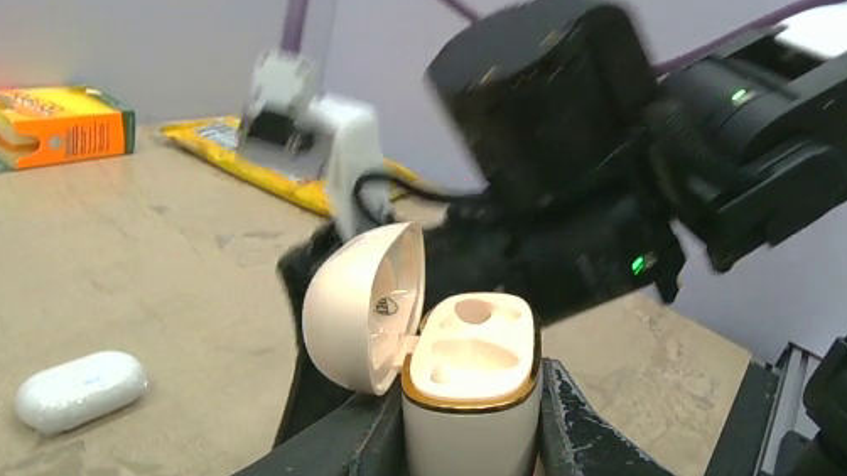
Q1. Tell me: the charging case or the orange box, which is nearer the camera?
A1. charging case

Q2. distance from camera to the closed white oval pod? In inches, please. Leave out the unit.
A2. 14.4

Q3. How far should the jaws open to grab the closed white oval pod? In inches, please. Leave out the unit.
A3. 1.5

